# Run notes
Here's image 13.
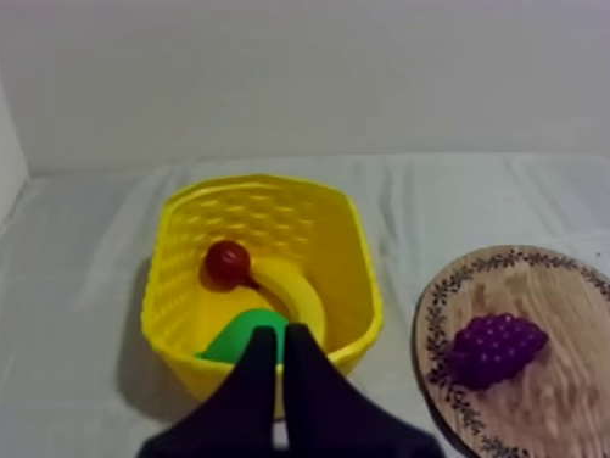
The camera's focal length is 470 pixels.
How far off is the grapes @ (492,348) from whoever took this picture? Roughly 38.3 centimetres.
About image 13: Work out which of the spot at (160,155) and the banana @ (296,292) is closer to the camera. That would be the banana @ (296,292).
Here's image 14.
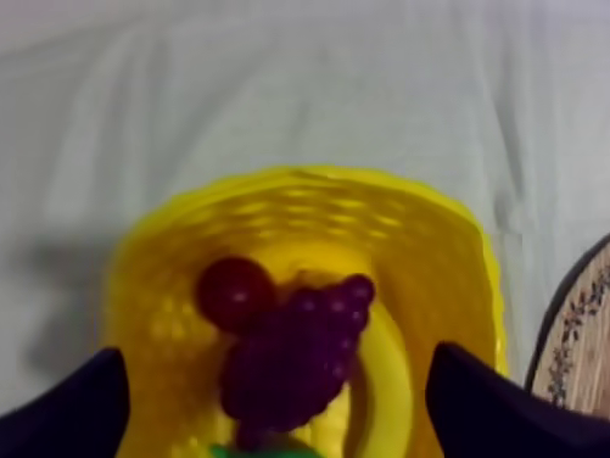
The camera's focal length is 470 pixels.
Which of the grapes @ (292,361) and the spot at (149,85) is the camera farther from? Farther: the spot at (149,85)
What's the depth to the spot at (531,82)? 36.1 centimetres.
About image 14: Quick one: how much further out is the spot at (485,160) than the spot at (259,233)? That's about 5.5 centimetres.
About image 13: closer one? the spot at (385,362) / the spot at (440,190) It looks like the spot at (385,362) is nearer.
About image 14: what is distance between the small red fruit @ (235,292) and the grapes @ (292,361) About 5.8 centimetres apart.
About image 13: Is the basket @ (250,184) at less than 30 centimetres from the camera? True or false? False
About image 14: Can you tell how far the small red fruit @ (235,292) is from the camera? It's 28.6 centimetres away.
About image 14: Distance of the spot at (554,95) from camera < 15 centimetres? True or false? False
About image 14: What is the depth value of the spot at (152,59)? Maybe 38.0 centimetres.
